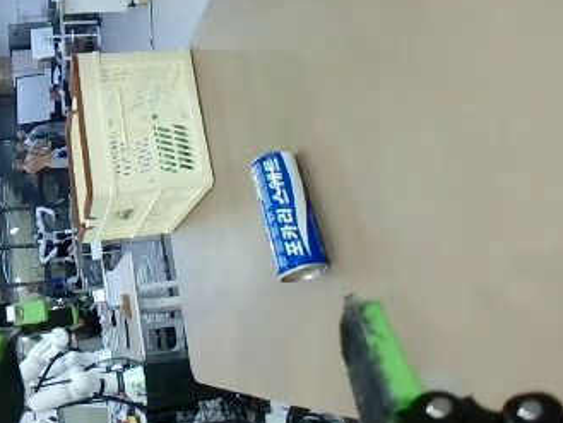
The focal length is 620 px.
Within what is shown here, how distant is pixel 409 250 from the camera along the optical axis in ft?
1.532

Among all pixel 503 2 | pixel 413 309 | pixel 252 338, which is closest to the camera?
pixel 503 2

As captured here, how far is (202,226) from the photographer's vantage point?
3.308 feet

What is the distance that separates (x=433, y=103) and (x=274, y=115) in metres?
0.300

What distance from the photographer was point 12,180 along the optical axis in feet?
14.377

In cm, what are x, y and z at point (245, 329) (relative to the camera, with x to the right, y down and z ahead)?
(-4.6, 16.0, 83.3)

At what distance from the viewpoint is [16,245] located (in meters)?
4.383

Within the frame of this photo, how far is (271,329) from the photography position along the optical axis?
746 mm

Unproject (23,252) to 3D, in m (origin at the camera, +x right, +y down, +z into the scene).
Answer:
(-1.934, 0.334, 4.399)

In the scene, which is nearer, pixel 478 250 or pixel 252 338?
pixel 478 250

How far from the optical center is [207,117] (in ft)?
3.048

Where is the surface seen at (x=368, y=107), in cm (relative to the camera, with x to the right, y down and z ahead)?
(7.3, -8.5, 50.8)

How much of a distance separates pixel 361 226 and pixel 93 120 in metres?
0.521

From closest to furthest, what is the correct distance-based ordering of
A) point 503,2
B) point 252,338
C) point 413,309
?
point 503,2, point 413,309, point 252,338

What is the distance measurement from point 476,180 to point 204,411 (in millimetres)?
2304

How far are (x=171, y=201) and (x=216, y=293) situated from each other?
0.161 m

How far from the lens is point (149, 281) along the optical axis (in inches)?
104.76

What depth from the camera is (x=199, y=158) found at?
3.003 feet

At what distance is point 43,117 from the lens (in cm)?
442.7

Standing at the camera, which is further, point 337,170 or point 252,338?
point 252,338

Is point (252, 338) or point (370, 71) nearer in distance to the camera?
point (370, 71)

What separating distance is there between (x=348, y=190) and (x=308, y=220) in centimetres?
6.0

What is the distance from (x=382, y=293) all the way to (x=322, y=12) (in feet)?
0.864
